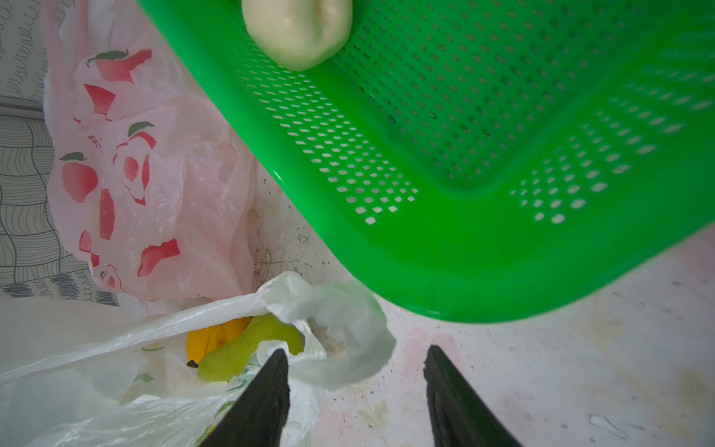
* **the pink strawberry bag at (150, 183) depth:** 23.0 cm
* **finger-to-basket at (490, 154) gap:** 14.5 cm
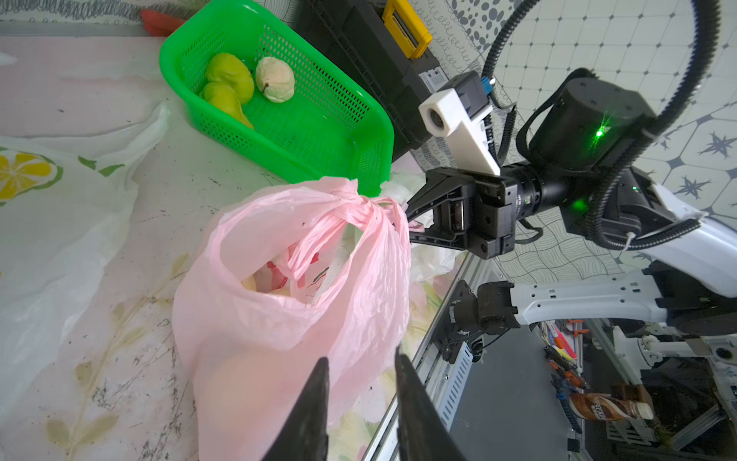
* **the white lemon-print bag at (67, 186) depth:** 25.4 cm
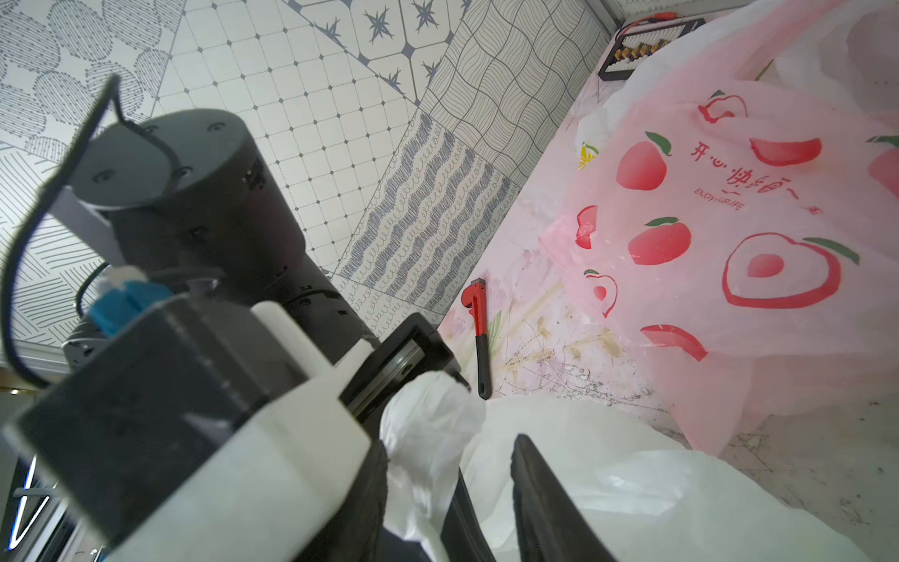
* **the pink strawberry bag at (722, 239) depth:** 27.1 cm
